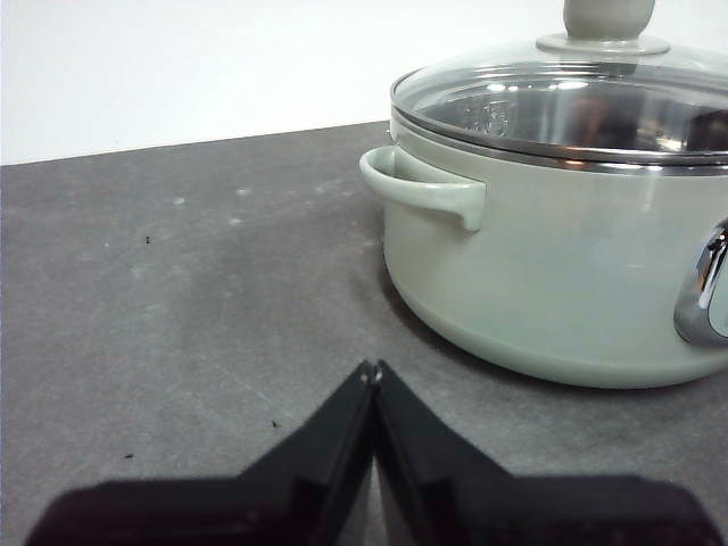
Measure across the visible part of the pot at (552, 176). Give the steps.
Real size: about 18.9 cm
Edge pixels: (543, 36), (543, 378)
Size in the image = 378 - 36 = 342 px
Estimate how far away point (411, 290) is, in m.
0.32
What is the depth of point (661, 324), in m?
0.24
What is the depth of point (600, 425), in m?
0.27
